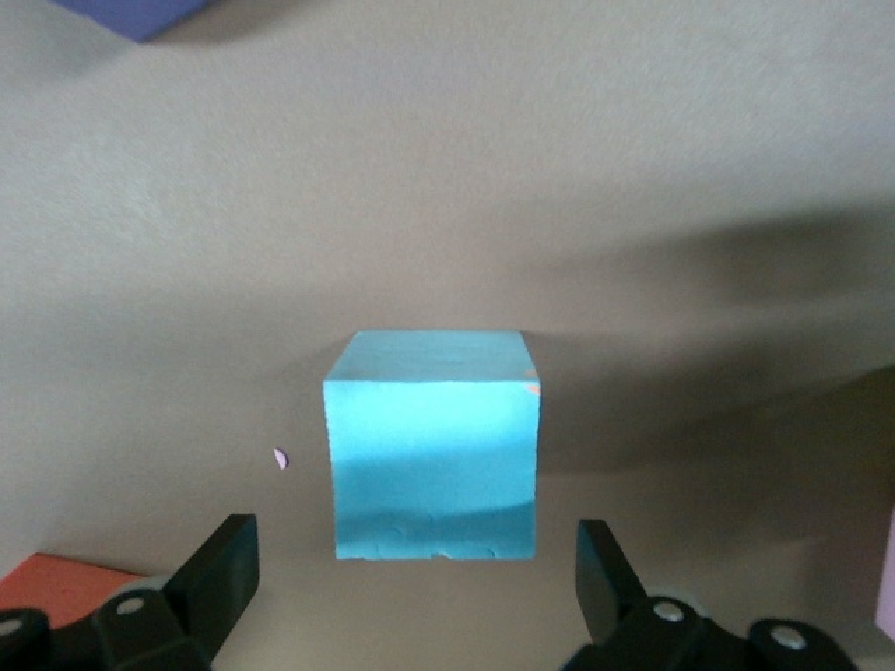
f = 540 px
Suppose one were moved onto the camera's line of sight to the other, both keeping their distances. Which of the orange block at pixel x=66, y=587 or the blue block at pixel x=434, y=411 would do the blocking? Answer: The blue block
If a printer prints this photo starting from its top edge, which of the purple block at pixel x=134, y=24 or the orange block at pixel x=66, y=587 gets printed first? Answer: The purple block
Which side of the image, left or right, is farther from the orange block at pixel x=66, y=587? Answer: Right
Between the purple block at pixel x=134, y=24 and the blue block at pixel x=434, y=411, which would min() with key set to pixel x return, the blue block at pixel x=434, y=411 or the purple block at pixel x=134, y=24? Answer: The purple block
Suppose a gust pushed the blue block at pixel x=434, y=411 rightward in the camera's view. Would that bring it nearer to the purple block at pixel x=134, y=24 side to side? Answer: No
